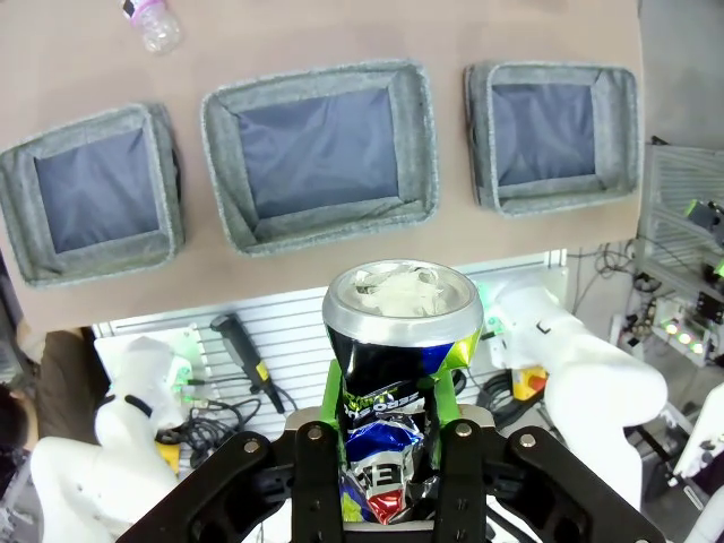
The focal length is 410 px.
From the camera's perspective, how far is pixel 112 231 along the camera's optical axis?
1.784 feet

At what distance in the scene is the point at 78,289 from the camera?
1.868ft

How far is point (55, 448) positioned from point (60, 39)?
0.615m

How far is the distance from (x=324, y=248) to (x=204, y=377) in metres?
0.422

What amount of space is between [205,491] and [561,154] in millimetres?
688

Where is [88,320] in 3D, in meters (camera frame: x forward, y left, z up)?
(0.593, 0.477, -0.074)

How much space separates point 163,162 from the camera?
0.471 meters

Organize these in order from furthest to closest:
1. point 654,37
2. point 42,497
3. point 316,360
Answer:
point 654,37, point 316,360, point 42,497

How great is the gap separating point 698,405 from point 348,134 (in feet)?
11.812

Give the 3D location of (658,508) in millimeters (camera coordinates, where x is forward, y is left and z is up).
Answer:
(2032, -2063, -1627)

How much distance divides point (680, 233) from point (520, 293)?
139.6 centimetres

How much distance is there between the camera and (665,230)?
60.17 inches

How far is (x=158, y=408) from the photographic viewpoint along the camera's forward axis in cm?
67.2

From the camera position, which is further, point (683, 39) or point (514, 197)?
point (683, 39)

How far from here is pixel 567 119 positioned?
587 millimetres

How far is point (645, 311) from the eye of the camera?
191.4cm

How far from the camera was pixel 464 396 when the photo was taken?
958mm

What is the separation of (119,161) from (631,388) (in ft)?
2.743

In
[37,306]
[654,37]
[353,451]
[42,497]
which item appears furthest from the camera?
[654,37]

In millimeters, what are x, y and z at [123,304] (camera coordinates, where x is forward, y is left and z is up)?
(594, 398, -44)

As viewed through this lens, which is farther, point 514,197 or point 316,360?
point 316,360

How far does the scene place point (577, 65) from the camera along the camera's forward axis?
49.0 cm
